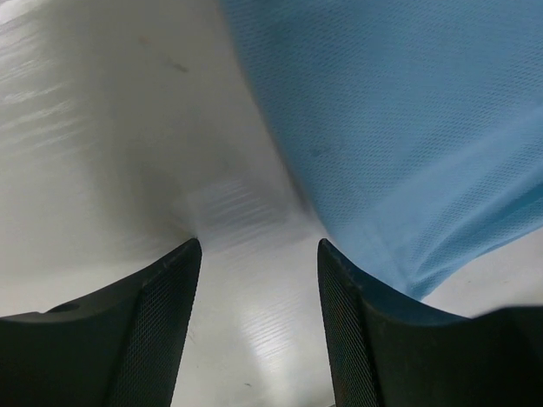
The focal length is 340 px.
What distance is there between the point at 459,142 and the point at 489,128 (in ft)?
0.050

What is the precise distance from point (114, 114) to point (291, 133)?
60 millimetres

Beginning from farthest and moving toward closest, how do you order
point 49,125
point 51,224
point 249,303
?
point 249,303
point 51,224
point 49,125

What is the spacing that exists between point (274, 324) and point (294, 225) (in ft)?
0.295

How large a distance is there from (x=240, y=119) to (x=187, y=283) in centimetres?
6.3

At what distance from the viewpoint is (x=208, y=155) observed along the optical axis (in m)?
0.122

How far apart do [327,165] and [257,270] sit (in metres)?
0.067

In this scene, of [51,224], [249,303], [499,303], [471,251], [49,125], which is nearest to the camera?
[49,125]

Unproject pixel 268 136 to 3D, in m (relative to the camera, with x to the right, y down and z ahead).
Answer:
(-0.001, -0.024, 0.125)

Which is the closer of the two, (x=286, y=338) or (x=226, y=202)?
(x=226, y=202)

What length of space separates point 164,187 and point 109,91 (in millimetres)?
39

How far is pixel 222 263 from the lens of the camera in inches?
6.42

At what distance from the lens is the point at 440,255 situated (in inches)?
8.69

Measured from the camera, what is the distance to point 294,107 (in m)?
0.120

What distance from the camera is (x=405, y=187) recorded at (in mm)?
166

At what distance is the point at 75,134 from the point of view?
0.102 metres

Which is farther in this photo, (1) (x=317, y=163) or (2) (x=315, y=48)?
(1) (x=317, y=163)

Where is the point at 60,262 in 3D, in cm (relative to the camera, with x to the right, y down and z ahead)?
(-8.3, 2.3, 13.2)

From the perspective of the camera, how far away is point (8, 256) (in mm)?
123

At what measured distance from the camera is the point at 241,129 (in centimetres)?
11.9

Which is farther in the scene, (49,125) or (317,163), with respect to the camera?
(317,163)

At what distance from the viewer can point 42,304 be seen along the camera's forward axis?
144 mm

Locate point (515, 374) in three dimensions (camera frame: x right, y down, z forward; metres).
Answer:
(0.024, 0.017, 0.033)
